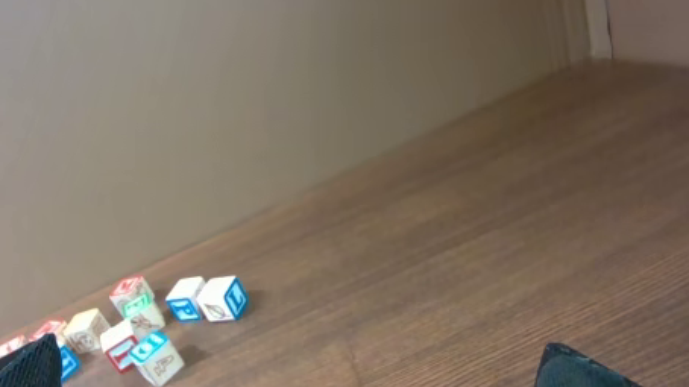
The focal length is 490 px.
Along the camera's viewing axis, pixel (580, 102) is 60.4 cm out.
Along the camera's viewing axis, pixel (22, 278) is 57.8 cm out.
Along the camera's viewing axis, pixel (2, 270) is 56.8 cm out.
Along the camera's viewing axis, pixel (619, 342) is 30.6 cm out.
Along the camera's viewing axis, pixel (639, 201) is 41.2 cm out.
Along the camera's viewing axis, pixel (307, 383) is 35.7 cm out.
